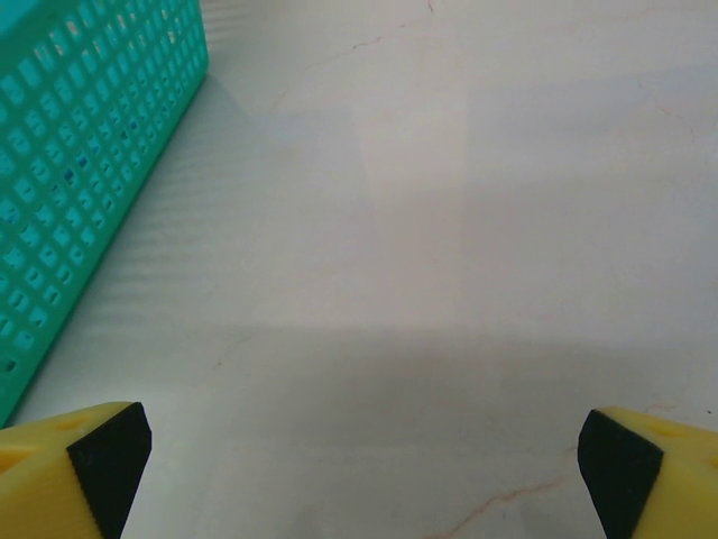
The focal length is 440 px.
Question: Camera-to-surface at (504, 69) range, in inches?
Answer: 10.1 in

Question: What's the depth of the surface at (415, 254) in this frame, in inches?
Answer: 7.4 in

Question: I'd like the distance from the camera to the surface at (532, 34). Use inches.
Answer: 10.7 in

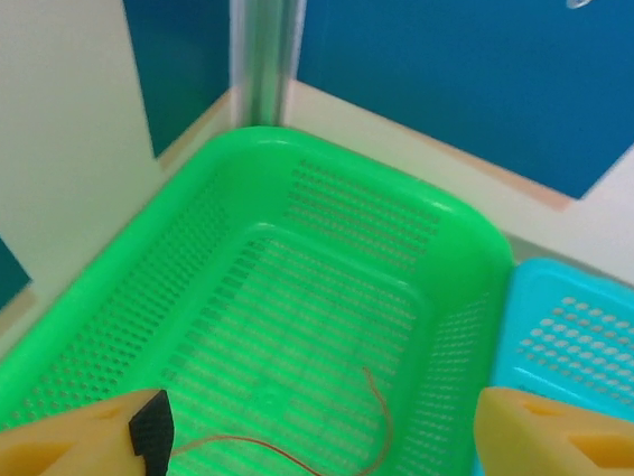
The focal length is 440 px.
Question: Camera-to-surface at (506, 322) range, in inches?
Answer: 11.3 in

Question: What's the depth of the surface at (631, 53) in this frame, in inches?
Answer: 10.2 in

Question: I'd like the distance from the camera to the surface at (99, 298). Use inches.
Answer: 10.3 in

